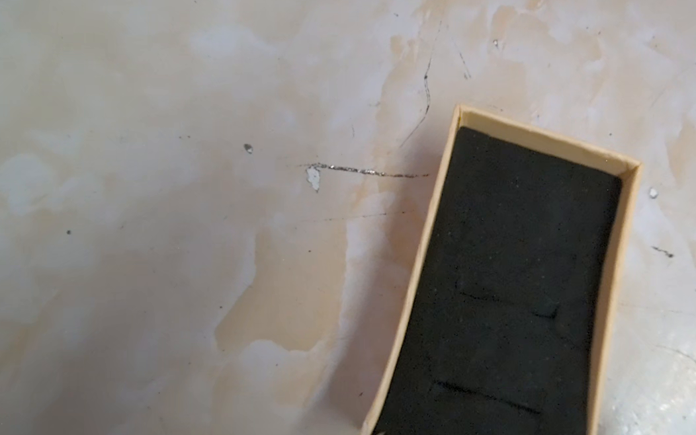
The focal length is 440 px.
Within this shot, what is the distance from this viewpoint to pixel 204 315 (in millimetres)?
128

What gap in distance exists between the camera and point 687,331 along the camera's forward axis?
0.346ft

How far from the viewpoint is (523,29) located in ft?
0.469

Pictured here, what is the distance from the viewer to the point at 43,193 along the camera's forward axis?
5.73 inches

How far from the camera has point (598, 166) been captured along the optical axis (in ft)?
0.318

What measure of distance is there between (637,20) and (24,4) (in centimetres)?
19.8

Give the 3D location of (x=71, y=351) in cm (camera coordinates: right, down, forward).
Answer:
(-6.7, 3.2, 13.0)

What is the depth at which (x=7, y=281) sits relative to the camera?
0.138 metres

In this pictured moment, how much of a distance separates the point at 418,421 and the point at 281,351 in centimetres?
4.6

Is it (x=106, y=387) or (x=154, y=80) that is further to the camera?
(x=154, y=80)

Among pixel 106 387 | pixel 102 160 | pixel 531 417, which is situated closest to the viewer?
pixel 531 417

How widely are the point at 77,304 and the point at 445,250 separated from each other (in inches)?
3.85

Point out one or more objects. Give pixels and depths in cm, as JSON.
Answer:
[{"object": "box", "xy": [497, 315], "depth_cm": 9.2}, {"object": "black foam insert", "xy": [517, 246], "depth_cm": 9.5}]

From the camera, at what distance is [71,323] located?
13.2 cm

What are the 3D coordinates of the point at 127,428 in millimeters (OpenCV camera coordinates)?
(-52, 49, 122)

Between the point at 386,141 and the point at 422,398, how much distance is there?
7.4 centimetres

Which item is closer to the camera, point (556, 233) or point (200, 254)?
point (556, 233)

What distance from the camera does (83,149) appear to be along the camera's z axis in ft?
0.488
